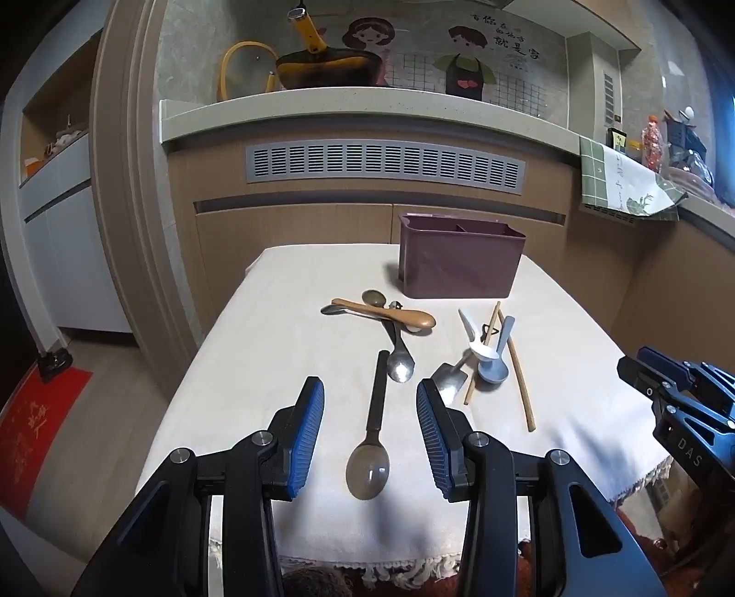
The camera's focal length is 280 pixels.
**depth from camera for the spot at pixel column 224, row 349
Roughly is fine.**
30 centimetres

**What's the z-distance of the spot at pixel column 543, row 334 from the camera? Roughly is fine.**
34 centimetres

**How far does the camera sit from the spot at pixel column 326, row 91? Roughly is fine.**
39 centimetres

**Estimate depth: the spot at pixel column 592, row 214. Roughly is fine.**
54 centimetres

